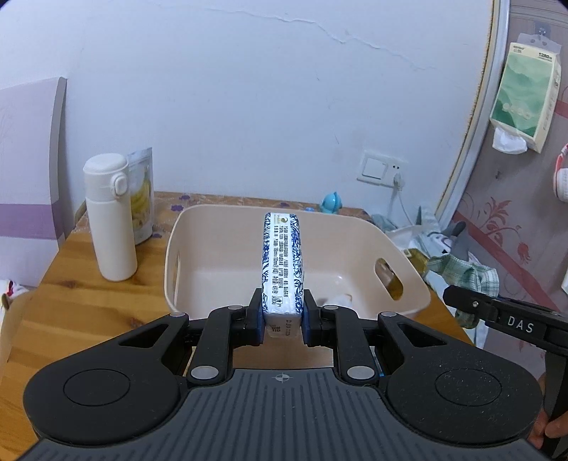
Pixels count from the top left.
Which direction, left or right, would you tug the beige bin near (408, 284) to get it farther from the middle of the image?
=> Right.
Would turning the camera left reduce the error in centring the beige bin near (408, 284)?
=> No.
